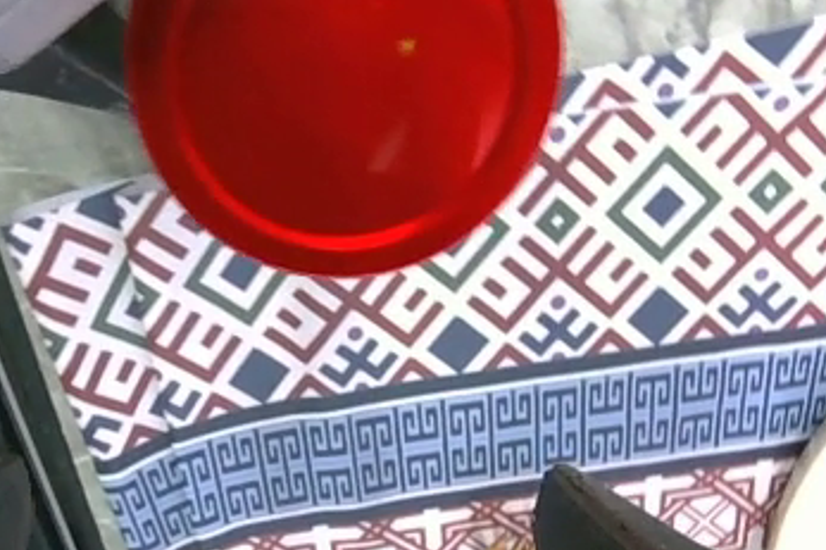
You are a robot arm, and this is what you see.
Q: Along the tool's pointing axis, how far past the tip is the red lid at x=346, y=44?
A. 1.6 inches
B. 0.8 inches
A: A. 1.6 inches
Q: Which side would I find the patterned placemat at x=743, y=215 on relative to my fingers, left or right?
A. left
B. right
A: B. right
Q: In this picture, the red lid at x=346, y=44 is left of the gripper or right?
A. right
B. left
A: A. right
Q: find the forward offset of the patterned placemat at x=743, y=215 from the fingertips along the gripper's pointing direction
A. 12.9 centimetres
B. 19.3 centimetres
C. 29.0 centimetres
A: A. 12.9 centimetres
